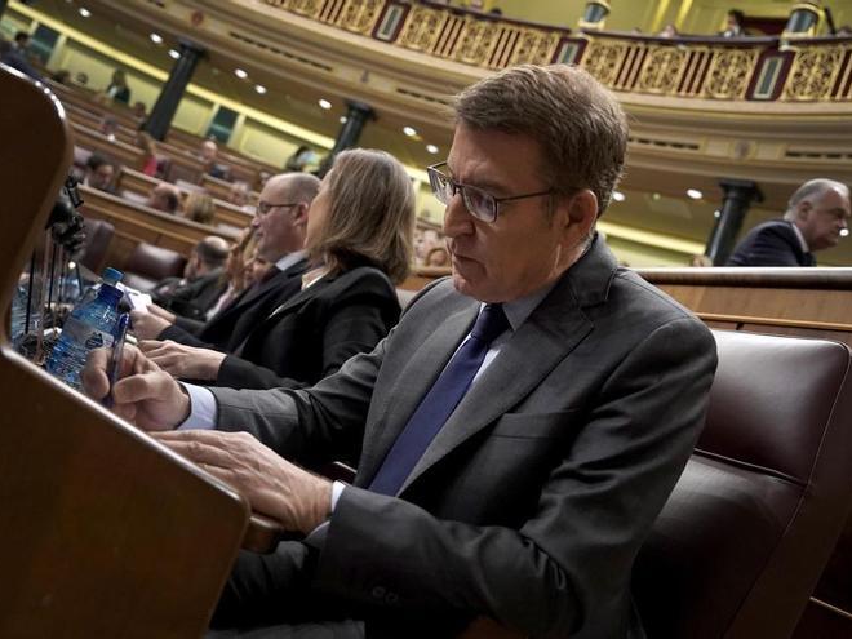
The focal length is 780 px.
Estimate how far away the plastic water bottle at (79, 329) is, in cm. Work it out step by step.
Edges: (121, 273), (47, 372)
Physical span ~ 19.2 cm
Span in pixels = sqrt((121 - 47)**2 + (372 - 273)**2) = 124 px
Distance from the camera = focal length * physical span / span in pixels = 780 * 19.2 / 124 = 120.8 cm
